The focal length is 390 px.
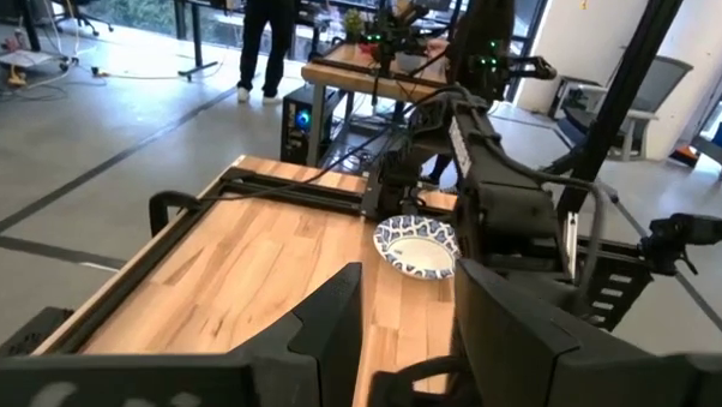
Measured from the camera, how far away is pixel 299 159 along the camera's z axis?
107.57 inches

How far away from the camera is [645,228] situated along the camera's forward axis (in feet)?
9.181

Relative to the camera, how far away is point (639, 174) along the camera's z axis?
3747mm

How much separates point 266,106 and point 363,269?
3492mm

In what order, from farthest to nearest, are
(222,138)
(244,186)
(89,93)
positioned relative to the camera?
(89,93)
(222,138)
(244,186)

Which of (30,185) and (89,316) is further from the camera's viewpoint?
(30,185)

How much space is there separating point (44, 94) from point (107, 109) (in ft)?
2.041

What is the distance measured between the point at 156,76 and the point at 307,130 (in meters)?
2.558

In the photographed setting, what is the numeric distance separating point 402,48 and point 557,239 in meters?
2.121

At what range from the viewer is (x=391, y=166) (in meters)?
0.791

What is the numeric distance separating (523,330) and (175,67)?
5.212 meters

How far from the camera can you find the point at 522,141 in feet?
13.544

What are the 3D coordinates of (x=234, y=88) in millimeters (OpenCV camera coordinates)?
(-1359, -1237, 4227)

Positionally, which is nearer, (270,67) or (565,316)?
(565,316)

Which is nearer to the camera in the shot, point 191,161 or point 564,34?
point 191,161

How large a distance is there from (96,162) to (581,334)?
121.00 inches

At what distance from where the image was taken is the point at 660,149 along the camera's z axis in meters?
3.970

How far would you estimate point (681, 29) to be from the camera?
3.499 metres

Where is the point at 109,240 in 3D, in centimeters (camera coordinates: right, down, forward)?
(-124.5, 18.5, 194.3)

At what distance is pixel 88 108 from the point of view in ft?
10.719

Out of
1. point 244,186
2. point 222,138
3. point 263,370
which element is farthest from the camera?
point 222,138

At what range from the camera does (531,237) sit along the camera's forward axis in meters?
0.295

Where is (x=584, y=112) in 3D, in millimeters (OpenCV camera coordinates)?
(1820, -742, 3103)
